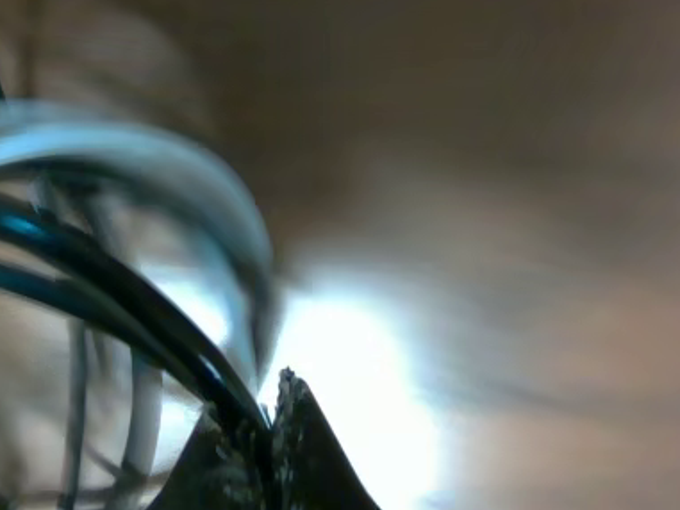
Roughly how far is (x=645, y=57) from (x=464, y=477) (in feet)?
0.313

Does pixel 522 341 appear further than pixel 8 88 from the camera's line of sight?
Yes

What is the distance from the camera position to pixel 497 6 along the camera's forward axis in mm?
109

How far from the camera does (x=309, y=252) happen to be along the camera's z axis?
0.123 meters

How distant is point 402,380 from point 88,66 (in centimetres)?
9.4

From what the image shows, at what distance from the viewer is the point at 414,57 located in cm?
11.1

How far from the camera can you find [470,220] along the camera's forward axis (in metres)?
0.122

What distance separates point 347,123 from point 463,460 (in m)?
0.082

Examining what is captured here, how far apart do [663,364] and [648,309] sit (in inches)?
0.53

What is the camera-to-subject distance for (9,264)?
11.6 cm

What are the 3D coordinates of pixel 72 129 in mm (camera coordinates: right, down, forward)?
(-54, -25, 109)

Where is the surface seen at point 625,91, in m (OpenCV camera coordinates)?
(0.052, -0.030, 0.115)

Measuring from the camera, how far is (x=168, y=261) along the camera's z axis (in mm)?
119

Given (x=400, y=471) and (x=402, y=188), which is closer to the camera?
(x=402, y=188)

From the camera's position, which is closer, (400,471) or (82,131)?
(82,131)

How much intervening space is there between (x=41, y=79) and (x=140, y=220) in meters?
0.035

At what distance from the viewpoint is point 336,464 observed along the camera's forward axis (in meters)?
0.069

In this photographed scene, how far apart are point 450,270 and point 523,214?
0.70 inches

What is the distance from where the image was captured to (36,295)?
0.118 meters

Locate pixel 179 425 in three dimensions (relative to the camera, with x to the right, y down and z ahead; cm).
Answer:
(-3.7, 3.9, 13.0)

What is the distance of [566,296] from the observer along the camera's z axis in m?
0.128
